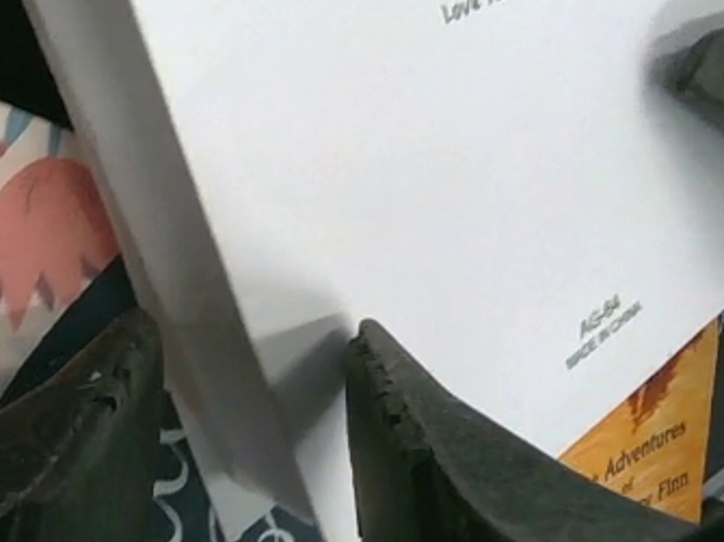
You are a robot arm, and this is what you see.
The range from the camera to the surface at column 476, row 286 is 0.167 m.
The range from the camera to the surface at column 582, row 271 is 0.186 m.
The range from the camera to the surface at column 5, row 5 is 0.175 m.
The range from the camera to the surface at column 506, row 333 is 0.174 m.
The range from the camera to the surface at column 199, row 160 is 0.128 m.
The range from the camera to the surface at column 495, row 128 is 0.164 m.
